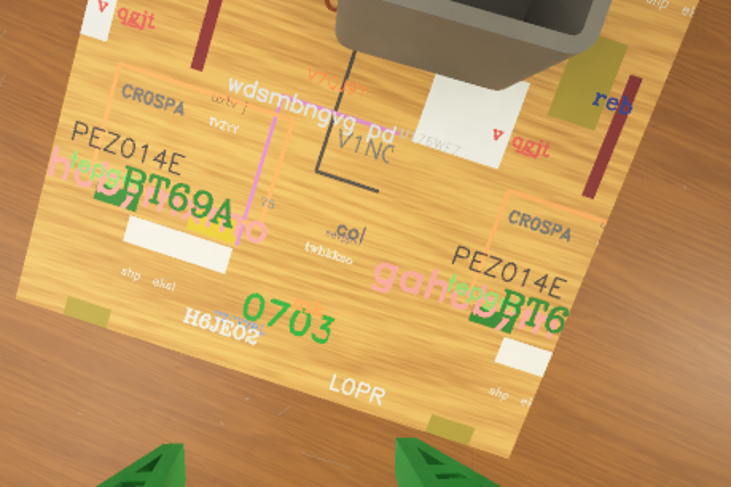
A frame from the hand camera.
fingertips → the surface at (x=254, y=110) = 19.8 cm
